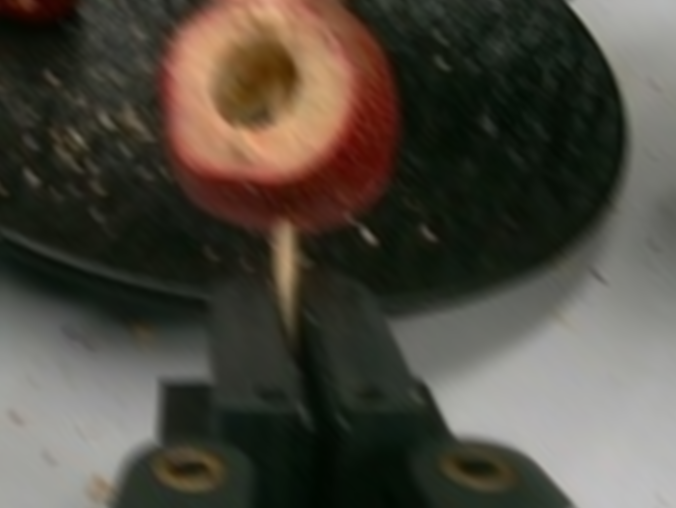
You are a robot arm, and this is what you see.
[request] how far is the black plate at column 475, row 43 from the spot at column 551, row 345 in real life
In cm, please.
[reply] approximately 10.1 centimeters
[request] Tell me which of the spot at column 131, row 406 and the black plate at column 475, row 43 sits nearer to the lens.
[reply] the spot at column 131, row 406
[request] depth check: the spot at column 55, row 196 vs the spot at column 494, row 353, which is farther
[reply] the spot at column 494, row 353
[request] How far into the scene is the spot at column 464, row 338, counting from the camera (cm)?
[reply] approximately 19.0 centimeters
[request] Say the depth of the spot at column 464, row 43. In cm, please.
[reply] approximately 25.4 centimeters
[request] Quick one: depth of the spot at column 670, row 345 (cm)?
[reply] approximately 20.7 centimeters
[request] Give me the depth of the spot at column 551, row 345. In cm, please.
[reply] approximately 19.6 centimeters
